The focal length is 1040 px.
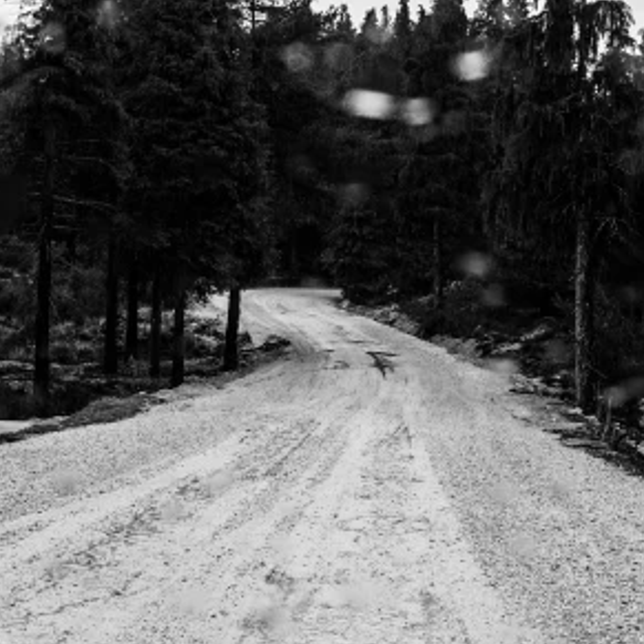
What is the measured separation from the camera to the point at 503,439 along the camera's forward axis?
16717mm

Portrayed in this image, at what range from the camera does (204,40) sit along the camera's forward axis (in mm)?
24687

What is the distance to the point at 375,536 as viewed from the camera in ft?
29.9

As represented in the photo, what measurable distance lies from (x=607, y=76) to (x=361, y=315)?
22275mm

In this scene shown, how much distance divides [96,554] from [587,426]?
1355 cm

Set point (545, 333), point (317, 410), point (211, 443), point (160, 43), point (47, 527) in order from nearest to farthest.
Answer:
point (47, 527)
point (211, 443)
point (317, 410)
point (160, 43)
point (545, 333)

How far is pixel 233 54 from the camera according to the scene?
1040 inches

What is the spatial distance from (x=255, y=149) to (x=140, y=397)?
26.4ft

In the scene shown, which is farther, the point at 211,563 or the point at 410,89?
the point at 410,89

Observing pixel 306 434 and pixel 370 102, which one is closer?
pixel 306 434

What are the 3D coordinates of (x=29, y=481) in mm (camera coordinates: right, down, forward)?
(-3110, 1701, 10782)

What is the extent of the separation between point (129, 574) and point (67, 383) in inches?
641

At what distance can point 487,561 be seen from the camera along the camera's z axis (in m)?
8.57

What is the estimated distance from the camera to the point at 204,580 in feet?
23.6

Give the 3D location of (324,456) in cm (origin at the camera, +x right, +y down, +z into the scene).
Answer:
(0, 174, 1357)

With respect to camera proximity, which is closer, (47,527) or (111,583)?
(111,583)

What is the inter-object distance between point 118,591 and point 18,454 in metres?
6.46

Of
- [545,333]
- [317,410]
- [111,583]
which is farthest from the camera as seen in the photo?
[545,333]

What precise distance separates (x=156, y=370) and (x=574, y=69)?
39.2 ft

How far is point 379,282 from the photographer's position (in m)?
48.6

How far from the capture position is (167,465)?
1232 centimetres

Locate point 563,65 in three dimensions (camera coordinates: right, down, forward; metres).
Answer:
(4.96, -5.38, 22.64)

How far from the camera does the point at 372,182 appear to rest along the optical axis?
46505 mm
